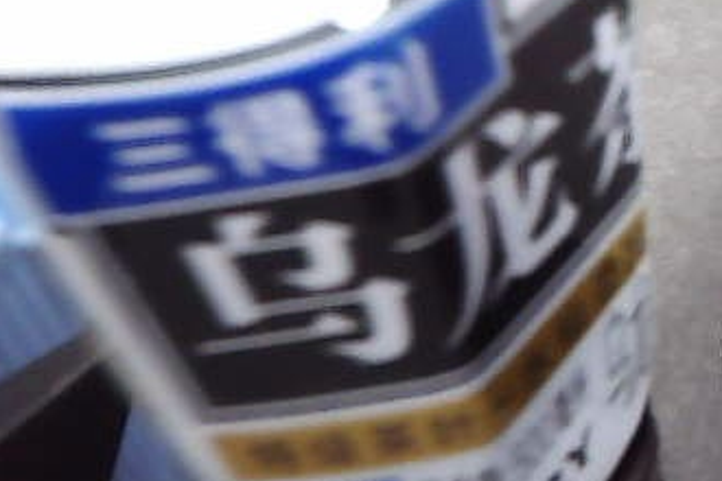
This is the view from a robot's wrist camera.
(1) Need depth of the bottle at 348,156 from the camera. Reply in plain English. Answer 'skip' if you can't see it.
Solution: The estimated depth of the bottle at 348,156 from the camera is 2.2in.
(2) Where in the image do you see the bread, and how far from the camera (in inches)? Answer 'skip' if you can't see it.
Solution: skip
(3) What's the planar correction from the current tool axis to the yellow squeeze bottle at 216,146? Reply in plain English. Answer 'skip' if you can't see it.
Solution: skip
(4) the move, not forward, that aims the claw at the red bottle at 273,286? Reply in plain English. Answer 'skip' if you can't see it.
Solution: skip
